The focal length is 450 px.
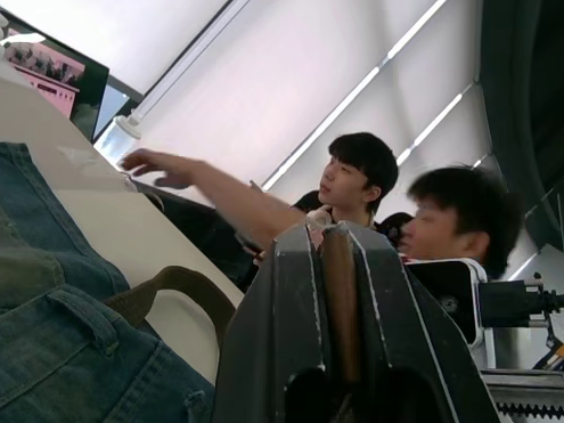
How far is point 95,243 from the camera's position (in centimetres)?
43.3

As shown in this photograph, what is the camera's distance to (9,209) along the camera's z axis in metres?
0.370

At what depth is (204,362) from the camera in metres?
0.395

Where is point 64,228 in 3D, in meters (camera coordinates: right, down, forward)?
(-0.199, 0.016, 0.410)

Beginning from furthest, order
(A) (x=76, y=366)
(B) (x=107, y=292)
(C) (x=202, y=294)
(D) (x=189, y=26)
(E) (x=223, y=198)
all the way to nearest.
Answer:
(D) (x=189, y=26) > (E) (x=223, y=198) > (C) (x=202, y=294) > (B) (x=107, y=292) > (A) (x=76, y=366)

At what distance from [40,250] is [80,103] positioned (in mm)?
746

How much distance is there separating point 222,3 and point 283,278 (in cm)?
146.9

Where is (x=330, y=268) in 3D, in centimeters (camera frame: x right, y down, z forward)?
(0.8, 1.0, 7.6)

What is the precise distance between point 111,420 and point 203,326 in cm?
21.3

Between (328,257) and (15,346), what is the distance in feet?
0.708

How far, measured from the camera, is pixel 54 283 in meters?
0.312

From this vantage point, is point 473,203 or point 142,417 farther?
point 473,203

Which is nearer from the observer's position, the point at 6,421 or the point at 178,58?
the point at 6,421

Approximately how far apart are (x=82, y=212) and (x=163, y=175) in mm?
344

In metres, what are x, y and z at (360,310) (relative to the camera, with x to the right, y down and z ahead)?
(0.012, 0.015, 0.070)

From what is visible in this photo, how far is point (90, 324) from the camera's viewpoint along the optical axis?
0.892 feet

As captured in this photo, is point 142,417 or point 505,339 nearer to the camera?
point 505,339

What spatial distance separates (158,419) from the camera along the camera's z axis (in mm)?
258

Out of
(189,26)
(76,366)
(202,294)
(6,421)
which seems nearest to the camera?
(6,421)

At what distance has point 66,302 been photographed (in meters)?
0.277

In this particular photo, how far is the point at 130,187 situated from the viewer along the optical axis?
73.4 cm

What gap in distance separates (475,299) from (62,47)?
3.121 feet

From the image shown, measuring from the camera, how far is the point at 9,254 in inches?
12.05
